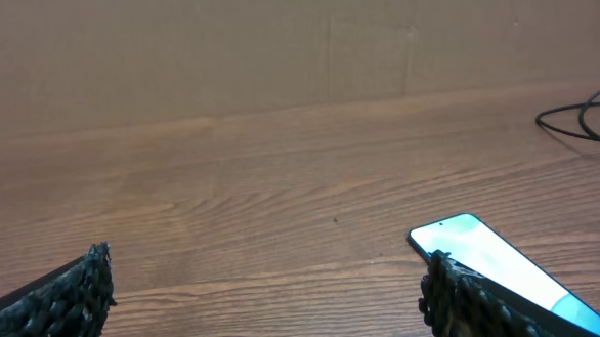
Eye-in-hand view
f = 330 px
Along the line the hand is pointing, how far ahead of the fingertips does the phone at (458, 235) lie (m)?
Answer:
0.173
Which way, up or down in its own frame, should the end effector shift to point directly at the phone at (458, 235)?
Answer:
down
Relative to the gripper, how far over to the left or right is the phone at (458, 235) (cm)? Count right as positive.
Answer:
17.3
